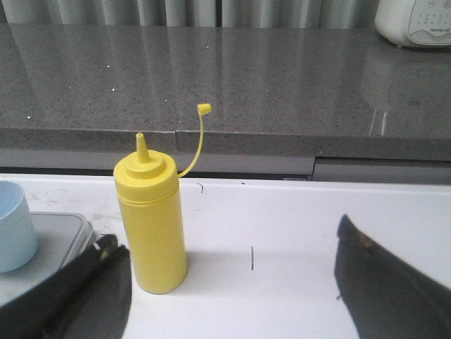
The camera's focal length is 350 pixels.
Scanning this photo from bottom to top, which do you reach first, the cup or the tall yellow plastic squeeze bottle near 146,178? the cup
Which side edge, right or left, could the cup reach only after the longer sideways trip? right
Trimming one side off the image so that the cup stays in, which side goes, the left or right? right
